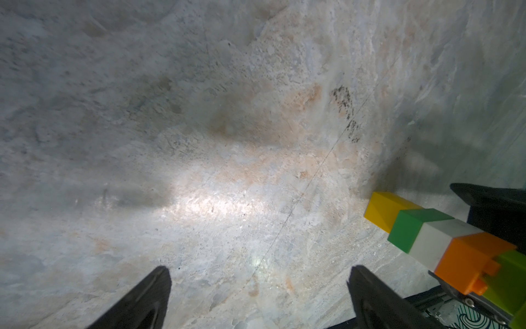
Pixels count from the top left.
> Tell me whether the carrot at 465,259 is left or right of the end effector.
1. left
2. right
2
